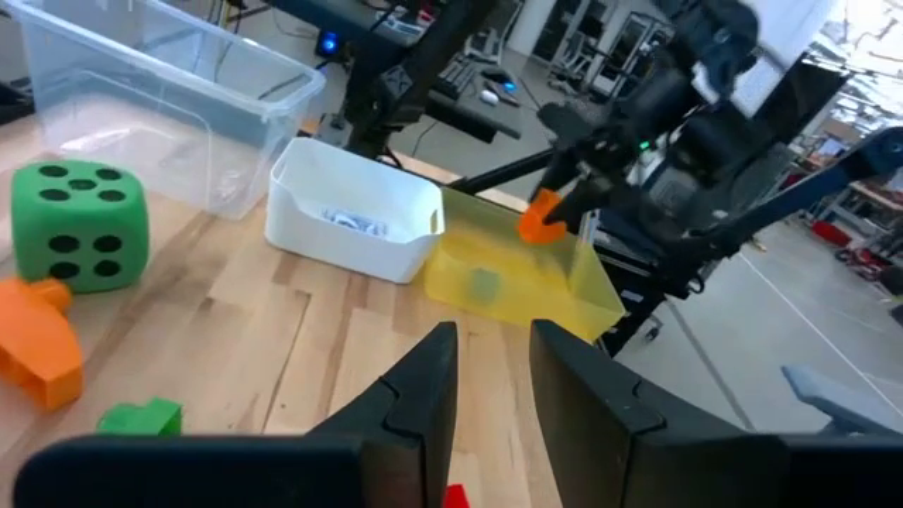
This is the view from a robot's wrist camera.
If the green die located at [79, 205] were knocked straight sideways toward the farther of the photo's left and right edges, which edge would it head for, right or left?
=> Right.
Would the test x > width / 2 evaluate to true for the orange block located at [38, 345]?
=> No.
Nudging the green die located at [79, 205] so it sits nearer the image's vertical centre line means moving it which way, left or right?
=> Right.
